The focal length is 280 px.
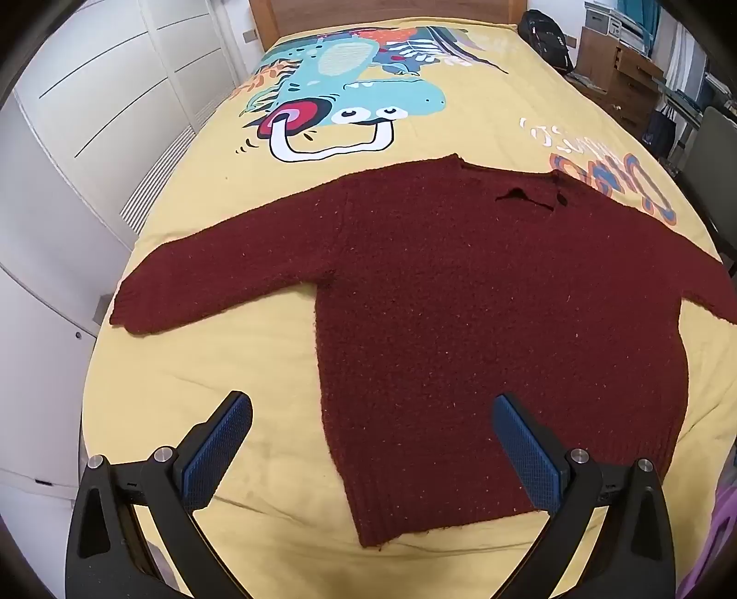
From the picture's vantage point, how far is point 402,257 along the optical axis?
321mm

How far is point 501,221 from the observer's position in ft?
1.078

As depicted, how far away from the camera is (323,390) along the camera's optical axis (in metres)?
0.273

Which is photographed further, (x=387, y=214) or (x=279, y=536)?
(x=387, y=214)

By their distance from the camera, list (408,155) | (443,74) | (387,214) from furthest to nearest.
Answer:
(443,74) > (408,155) > (387,214)

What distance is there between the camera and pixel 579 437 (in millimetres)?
209

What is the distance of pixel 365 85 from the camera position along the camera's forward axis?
2.030 feet

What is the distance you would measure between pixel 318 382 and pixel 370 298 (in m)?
0.103

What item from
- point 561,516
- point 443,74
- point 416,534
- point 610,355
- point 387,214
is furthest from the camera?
point 443,74

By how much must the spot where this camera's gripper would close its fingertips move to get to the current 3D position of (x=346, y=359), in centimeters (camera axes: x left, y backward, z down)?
(2.6, -15.0, 1.3)

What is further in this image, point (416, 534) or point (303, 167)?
point (303, 167)

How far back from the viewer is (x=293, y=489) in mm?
235

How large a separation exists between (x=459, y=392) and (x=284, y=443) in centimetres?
18.0

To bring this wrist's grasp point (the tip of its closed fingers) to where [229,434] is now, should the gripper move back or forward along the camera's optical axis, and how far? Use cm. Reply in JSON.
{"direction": "back", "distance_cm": 4.5}

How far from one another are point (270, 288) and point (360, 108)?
0.504m

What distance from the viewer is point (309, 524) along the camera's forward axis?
0.712 ft

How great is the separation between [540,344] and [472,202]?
20.3cm

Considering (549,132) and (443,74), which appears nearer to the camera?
(549,132)

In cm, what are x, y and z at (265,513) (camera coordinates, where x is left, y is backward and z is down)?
(11.2, -22.5, 20.9)

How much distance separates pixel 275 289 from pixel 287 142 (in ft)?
1.249

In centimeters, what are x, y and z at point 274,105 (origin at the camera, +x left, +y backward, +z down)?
(28.2, -62.3, -59.3)

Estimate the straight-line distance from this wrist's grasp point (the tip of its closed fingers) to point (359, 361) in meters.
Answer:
0.148

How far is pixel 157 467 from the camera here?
0.179 feet

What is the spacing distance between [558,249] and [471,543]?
0.354m

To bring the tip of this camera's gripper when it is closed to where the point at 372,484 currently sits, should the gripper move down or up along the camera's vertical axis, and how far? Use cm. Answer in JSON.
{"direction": "down", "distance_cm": 12.4}

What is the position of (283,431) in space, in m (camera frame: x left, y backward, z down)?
(0.091, -0.262, 0.123)

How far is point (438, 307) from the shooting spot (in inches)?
11.44
